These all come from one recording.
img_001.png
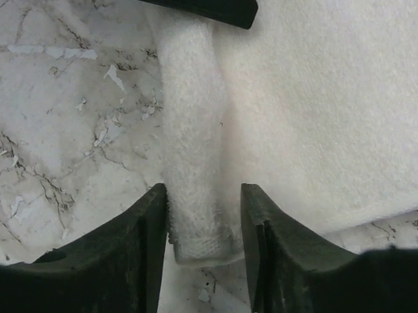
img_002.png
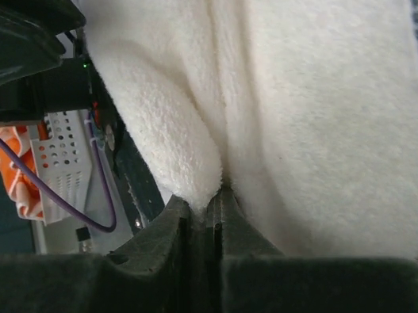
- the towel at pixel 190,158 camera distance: 0.127 m
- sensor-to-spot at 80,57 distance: 0.407 m
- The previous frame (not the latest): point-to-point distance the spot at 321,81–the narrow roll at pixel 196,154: 0.071 m
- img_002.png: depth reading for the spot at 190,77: 0.133 m
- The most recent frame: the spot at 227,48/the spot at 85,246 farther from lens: The spot at 85,246
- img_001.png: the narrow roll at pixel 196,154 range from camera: 0.148 m
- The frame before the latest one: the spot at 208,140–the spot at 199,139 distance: 0.004 m
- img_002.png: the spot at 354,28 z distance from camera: 0.086 m
